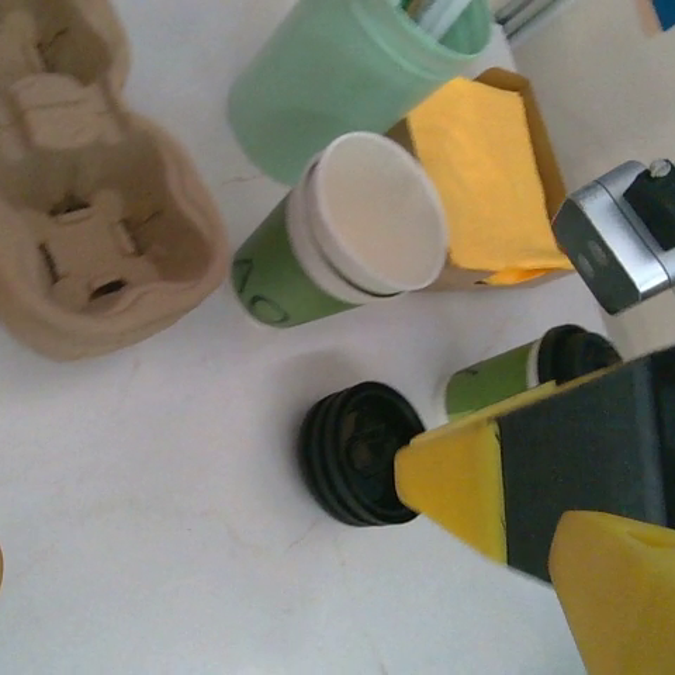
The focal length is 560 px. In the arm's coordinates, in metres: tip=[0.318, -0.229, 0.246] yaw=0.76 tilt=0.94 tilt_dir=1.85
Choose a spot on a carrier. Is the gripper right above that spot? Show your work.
Carrier: pixel (40, 169)
Spot straight below the gripper: (31, 539)
Offset right in the image ≈ -0.031 m
Offset up in the image ≈ 0.158 m
Image right, in the arm's axes = (cos(yaw), sin(yaw)) = (cos(0.76), sin(0.76)) = (0.725, 0.689)
Image up, in the arm's axes = (-sin(yaw), cos(yaw)) = (-0.689, 0.725)
Move = offset right × image right + offset up × image up = -0.031 × (0.725, 0.689) + 0.158 × (-0.689, 0.725) = (-0.131, 0.093) m
Goal = tip + move = (0.318, -0.229) + (-0.131, 0.093) = (0.187, -0.136) m
Length of the move = √((-0.131)² + 0.093²) = 0.161 m
Lined up (within 0.02 m)? 0.161 ≥ 0.02, so no
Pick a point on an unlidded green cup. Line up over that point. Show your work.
Unlidded green cup: pixel (363, 232)
Spot straight below the gripper: (31, 539)
Offset right in the image ≈ 0.121 m
Offset up in the image ≈ 0.148 m
Image right, in the arm's axes = (cos(yaw), sin(yaw)) = (cos(0.76), sin(0.76)) = (0.725, 0.689)
Image up, in the arm's axes = (-sin(yaw), cos(yaw)) = (-0.689, 0.725)
Move = offset right × image right + offset up × image up = 0.121 × (0.725, 0.689) + 0.148 × (-0.689, 0.725) = (-0.014, 0.191) m
Goal = tip + move = (0.318, -0.229) + (-0.014, 0.191) = (0.304, -0.038) m
Length of the move = √((-0.014)² + 0.191²) = 0.192 m
Lined up before moving (within 0.02 m)? 0.192 ≥ 0.02, so no
